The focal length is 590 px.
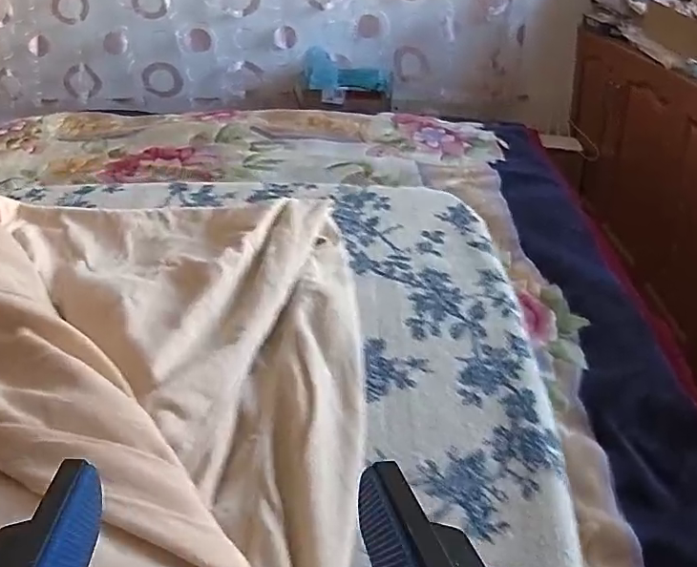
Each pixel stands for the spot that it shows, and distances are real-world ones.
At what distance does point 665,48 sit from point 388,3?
0.965 m

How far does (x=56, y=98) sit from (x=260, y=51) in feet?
2.759

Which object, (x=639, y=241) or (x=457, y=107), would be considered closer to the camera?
(x=639, y=241)

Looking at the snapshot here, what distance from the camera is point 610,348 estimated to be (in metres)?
0.755

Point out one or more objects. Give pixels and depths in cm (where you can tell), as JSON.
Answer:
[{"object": "bedspread", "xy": [463, 342], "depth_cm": 31.3}, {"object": "bed", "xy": [617, 342], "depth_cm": 76.7}, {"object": "garment", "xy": [81, 363]}]

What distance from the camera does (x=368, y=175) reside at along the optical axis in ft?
3.957

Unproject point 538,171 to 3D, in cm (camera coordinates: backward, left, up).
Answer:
(-128.8, -43.6, 25.3)

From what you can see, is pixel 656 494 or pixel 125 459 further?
pixel 656 494

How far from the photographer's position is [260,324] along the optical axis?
0.290 m

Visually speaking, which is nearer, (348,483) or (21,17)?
(348,483)

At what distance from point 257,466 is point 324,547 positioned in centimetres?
4.6

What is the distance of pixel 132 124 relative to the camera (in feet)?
4.680

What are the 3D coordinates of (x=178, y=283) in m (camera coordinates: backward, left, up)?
(-0.309, 0.090, 0.000)

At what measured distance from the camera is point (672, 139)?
4.738ft

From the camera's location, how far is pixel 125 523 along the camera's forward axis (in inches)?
6.39

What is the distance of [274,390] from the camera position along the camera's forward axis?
10.30 inches

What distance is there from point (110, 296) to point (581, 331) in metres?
0.673

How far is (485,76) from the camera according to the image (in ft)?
6.810
